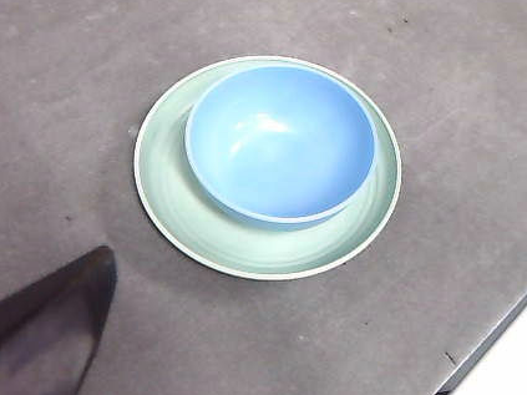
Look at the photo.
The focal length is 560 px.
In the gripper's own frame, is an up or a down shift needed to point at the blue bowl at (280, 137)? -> Down.
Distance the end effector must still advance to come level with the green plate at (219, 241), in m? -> 0.24 m.
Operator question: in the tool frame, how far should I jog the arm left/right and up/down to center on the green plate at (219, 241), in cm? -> Left by 8 cm, down by 15 cm.
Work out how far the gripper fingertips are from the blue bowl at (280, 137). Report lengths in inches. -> 13 in.
